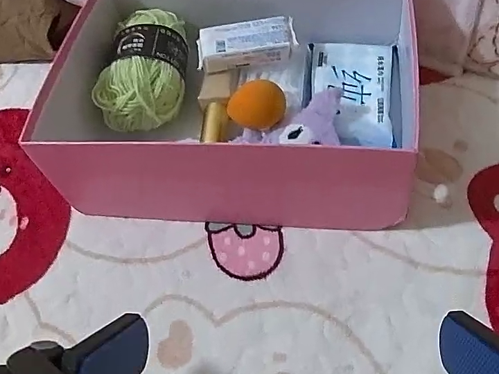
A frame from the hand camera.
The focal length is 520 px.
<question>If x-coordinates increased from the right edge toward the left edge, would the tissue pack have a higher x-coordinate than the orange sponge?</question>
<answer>no</answer>
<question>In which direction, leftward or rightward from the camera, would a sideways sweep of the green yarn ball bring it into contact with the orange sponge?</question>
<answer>rightward</answer>
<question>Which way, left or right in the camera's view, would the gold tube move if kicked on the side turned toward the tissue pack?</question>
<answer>left</answer>
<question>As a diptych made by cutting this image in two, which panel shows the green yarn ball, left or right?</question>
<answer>left</answer>
